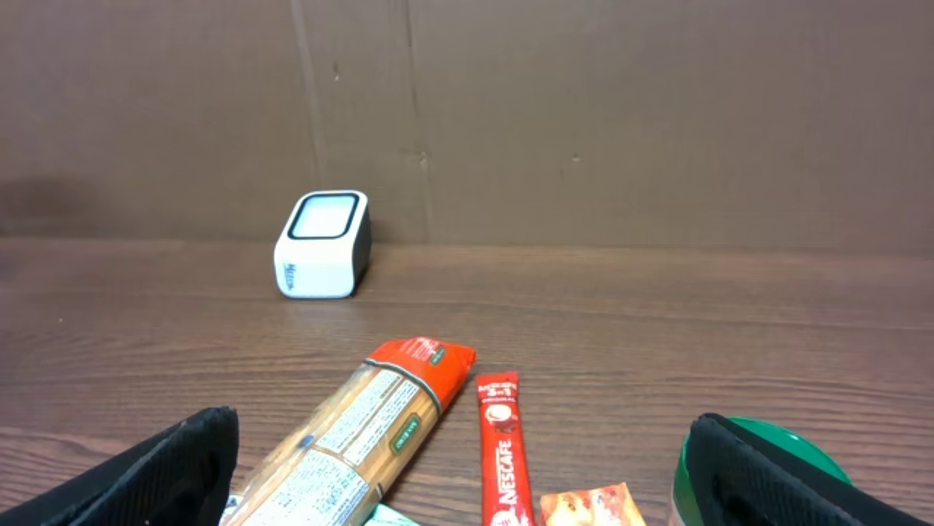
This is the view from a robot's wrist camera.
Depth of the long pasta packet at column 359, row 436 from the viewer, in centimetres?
approximately 29.1 centimetres

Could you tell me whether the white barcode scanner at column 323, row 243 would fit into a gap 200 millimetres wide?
yes

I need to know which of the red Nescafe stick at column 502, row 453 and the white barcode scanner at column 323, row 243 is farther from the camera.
the white barcode scanner

